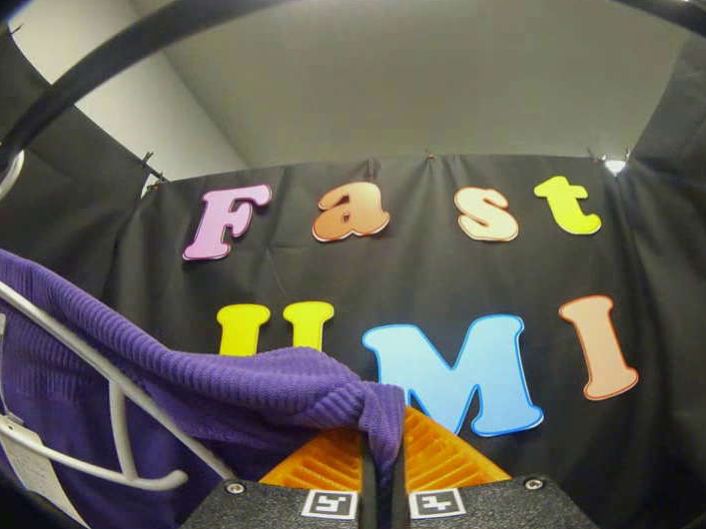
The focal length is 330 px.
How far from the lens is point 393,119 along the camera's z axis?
7.662ft

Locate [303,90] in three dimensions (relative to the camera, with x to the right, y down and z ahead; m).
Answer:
(-0.413, -1.491, 2.071)

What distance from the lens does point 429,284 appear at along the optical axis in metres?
0.732

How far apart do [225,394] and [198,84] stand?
2.764 m

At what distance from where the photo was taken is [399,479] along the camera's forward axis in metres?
0.073

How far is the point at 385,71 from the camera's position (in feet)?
6.183

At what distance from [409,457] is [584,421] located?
2.101 ft

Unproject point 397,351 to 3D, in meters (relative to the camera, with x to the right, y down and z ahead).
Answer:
(0.091, 0.207, 0.636)

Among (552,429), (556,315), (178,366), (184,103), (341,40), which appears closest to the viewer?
(178,366)

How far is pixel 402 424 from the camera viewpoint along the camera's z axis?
4.17 inches

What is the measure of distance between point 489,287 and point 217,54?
243.1 centimetres

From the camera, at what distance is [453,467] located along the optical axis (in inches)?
3.03

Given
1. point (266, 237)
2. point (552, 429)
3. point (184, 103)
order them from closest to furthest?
point (552, 429)
point (266, 237)
point (184, 103)

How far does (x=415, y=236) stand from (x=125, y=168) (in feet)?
3.844

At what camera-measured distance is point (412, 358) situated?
618mm

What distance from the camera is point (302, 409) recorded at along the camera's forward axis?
0.106 metres

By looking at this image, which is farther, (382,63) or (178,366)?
(382,63)

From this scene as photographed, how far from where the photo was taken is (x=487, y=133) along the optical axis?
7.759ft

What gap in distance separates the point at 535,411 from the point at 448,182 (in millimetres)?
789

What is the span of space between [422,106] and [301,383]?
260.1 cm

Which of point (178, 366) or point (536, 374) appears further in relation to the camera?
point (536, 374)

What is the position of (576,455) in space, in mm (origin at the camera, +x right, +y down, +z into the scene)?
(429, 444, 405)

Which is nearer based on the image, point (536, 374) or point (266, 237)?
point (536, 374)
